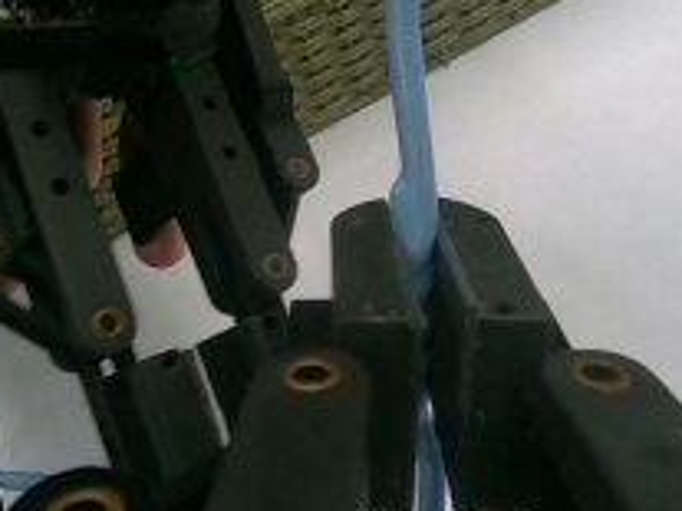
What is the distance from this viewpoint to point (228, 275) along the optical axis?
14.7 cm

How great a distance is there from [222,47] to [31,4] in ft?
0.135

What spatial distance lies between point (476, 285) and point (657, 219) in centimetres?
24.7

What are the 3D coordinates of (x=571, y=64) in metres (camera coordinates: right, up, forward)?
(0.122, 0.101, 0.374)

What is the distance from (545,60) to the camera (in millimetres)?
380

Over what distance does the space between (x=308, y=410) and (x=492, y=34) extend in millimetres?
372

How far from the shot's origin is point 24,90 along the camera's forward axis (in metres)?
0.130

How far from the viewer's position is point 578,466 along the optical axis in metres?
0.064

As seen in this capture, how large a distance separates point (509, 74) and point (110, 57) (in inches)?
11.07

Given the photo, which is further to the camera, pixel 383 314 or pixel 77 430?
pixel 77 430

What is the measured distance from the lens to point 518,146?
1.135ft

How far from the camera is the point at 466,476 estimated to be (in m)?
0.082

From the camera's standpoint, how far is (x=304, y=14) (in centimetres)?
34.4

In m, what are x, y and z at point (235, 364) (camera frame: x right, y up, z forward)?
(-0.021, -0.022, 0.144)

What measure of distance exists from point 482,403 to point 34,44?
10.0cm

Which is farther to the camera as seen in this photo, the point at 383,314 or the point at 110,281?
the point at 110,281

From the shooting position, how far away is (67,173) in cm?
13.4

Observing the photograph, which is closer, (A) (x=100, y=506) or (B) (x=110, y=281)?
(A) (x=100, y=506)

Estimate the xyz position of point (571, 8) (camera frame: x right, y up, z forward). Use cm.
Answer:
(13.1, 14.1, 40.2)

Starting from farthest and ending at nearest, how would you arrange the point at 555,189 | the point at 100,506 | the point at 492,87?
the point at 492,87, the point at 555,189, the point at 100,506

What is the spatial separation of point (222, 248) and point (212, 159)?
0.018 m

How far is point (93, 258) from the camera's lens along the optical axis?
133 millimetres

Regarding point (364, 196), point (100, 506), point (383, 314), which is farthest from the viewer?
point (364, 196)
